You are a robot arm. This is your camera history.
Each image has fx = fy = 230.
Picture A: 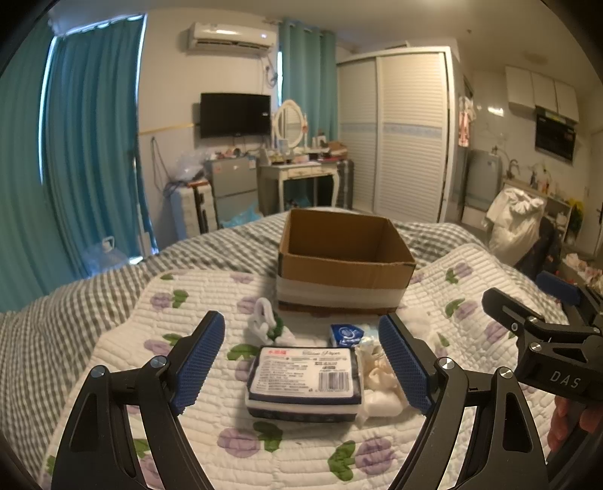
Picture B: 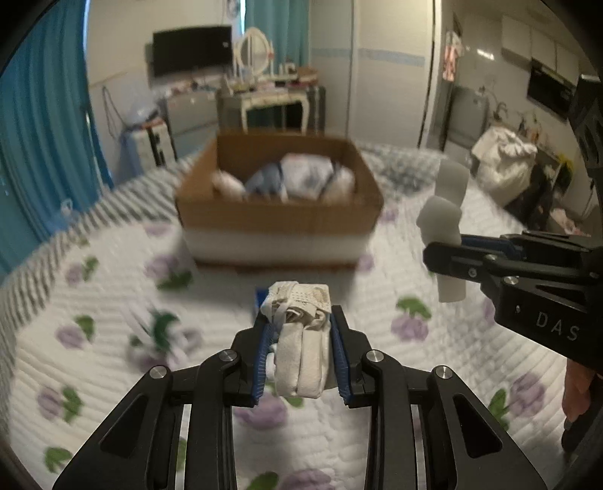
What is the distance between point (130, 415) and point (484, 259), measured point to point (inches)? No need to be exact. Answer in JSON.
{"estimate_in": 6}
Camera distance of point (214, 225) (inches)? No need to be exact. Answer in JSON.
{"estimate_in": 9}
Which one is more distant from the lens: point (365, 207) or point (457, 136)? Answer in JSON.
{"estimate": "point (457, 136)"}
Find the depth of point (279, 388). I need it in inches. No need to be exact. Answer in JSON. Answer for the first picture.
{"estimate_in": 8}
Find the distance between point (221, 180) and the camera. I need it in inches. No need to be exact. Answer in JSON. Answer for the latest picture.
{"estimate_in": 13}
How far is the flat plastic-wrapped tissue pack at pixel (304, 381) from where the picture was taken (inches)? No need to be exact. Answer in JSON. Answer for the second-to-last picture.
{"estimate_in": 8}
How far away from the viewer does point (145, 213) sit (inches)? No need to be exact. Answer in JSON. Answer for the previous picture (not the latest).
{"estimate_in": 66}
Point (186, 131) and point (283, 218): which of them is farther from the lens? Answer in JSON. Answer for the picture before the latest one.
{"estimate": "point (186, 131)"}
